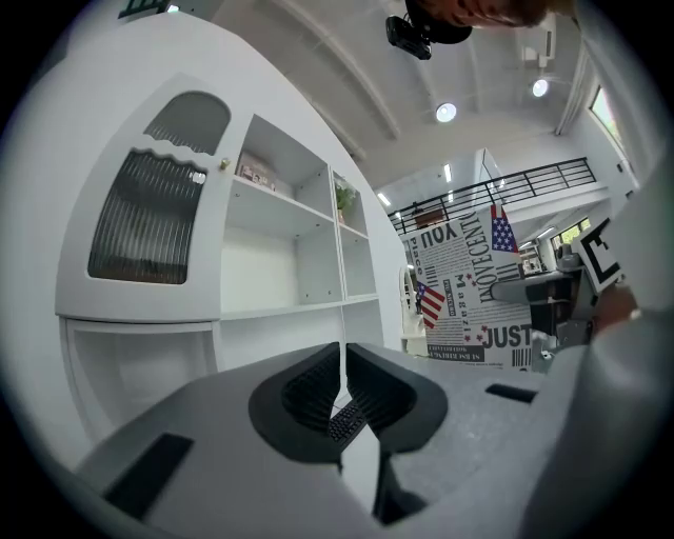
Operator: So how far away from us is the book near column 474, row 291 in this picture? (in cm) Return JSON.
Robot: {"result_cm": 19.2}
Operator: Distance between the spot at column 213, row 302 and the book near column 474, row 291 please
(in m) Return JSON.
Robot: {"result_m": 0.424}
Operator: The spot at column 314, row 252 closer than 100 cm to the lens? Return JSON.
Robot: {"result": true}
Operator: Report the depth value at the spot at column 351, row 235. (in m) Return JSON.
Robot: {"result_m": 0.753}
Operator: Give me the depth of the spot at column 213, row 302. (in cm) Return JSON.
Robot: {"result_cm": 23.4}
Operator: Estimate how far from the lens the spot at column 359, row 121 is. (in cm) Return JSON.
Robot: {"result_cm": 396.7}
